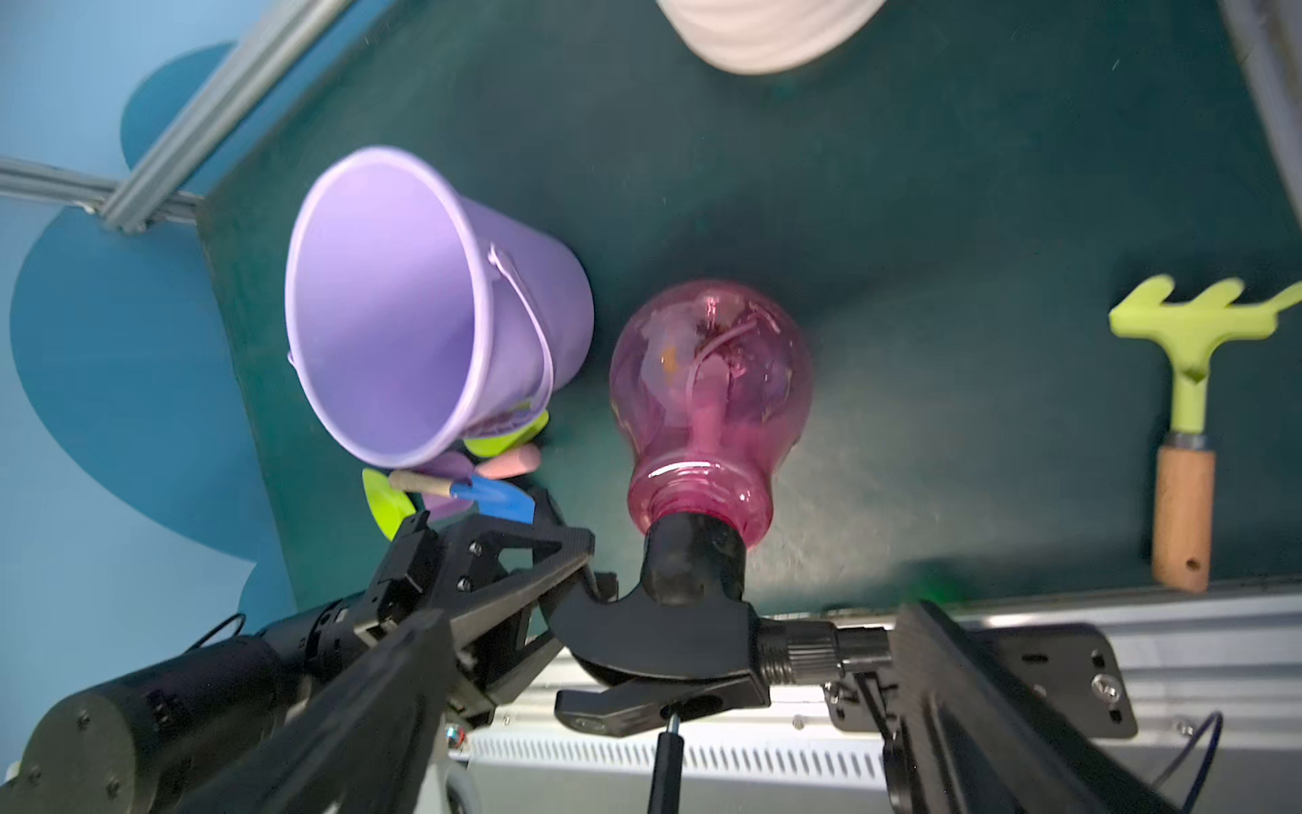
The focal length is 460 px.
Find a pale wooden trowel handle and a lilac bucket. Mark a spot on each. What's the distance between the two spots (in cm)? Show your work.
Pale wooden trowel handle: pixel (1187, 467), depth: about 27.5 cm
Lilac bucket: pixel (436, 300), depth: about 46.8 cm
Difference in the image plane: about 56.0 cm
Depth difference = 46.8 - 27.5 = 19.3 cm
Distance = sqrt(difference in the image plane^2 + depth difference^2) = sqrt(56.0^2 + 19.3^2) = 59.2 cm
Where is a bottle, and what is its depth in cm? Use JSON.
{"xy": [716, 462], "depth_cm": 22.7}
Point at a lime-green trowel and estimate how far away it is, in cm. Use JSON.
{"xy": [1187, 527], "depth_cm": 27.6}
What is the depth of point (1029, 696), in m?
0.069
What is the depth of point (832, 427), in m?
0.373
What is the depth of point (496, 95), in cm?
47.5
